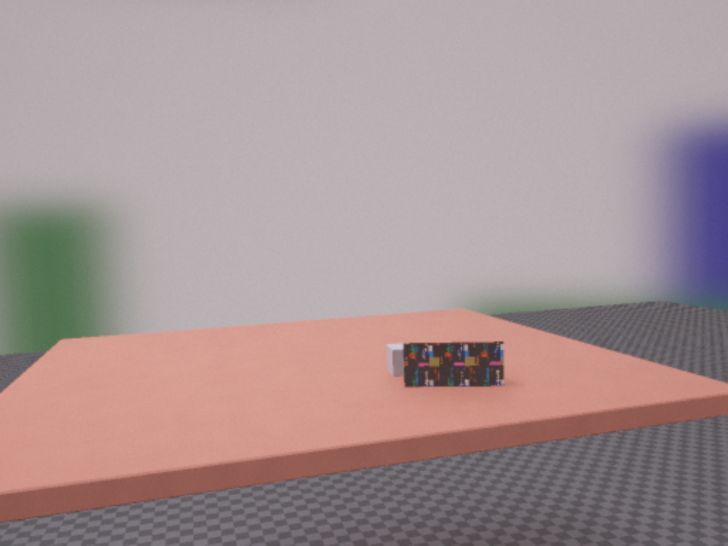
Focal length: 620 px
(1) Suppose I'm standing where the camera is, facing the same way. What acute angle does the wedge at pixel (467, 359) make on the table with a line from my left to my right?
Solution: 5°
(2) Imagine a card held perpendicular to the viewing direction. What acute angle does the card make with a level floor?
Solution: 85°
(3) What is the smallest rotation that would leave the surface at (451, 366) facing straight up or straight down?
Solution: 90°
